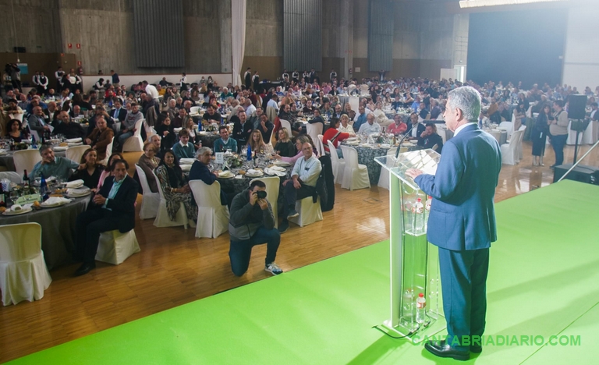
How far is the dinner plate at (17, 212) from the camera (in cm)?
466.0
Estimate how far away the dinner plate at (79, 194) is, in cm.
521.1
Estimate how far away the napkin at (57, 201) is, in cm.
496.9
